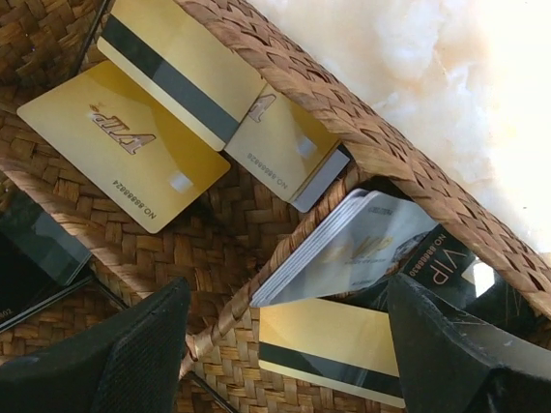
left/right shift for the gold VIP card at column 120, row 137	78 millimeters left.
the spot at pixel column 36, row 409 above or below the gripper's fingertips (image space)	Below.
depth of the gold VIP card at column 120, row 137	191 millimeters.
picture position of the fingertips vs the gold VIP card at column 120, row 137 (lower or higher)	Lower.
